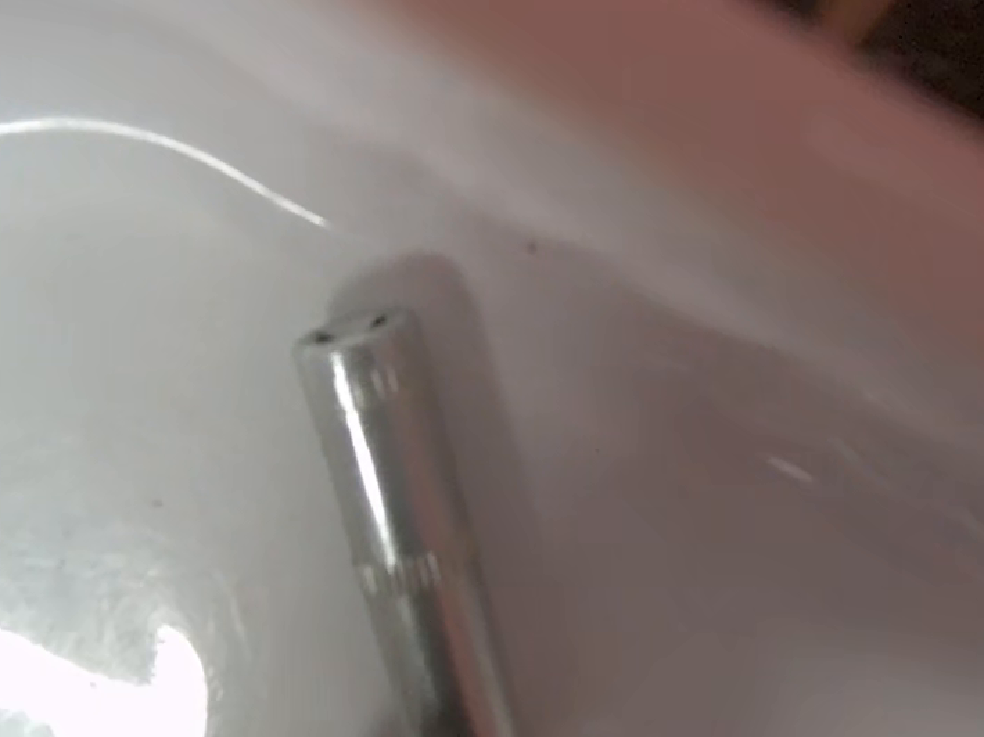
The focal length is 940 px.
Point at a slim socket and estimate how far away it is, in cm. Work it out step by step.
Position in the image: (410, 563)
Opposite edges: (356, 574), (474, 542)
Apparent span = √((474 − 356)² + (574 − 542)²) = 122 px
Actual span ≈ 1.2 cm
Depth = focal length × actual span ÷ apparent span = 940 × 1.2 ÷ 122 = 9.2 cm
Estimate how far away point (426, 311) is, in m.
0.09
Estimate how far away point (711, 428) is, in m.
0.10
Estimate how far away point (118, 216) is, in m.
0.09
